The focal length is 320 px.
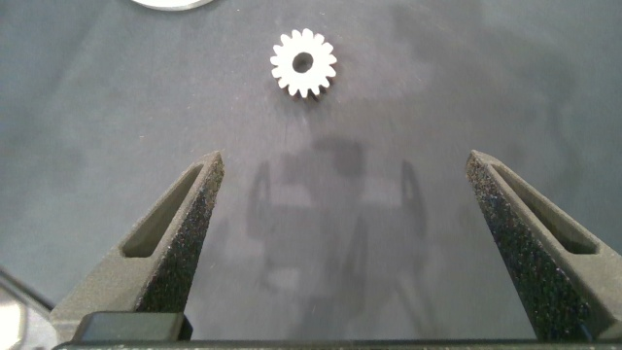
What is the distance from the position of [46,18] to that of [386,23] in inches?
9.96

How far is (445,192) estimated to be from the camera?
0.23 metres

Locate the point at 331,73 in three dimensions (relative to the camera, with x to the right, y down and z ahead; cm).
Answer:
(1.1, -7.0, 21.6)

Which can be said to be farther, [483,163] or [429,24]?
[429,24]

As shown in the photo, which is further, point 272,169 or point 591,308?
point 272,169

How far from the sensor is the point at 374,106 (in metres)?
0.23

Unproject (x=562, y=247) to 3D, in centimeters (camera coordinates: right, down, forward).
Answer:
(6.1, 1.8, 7.7)

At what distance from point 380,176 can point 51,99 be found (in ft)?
0.85

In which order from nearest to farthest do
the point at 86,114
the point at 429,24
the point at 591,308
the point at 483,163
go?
the point at 591,308
the point at 483,163
the point at 429,24
the point at 86,114

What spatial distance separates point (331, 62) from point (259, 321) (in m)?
0.20

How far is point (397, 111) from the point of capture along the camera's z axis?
22.6cm

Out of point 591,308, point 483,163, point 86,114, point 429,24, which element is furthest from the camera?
point 86,114

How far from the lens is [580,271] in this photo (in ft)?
0.23

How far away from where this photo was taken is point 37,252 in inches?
9.98

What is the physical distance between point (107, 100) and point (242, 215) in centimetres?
13.6

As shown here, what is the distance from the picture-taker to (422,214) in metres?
0.23

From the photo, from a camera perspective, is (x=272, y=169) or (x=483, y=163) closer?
(x=483, y=163)

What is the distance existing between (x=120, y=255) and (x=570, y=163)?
0.889 feet

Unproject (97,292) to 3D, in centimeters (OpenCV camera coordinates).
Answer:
(-4.7, 2.5, 6.8)

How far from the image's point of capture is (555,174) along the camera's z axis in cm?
22.3

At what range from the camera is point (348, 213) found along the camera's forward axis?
23.5cm

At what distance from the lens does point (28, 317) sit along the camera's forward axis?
25.4 centimetres

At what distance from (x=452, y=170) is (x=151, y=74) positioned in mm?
234
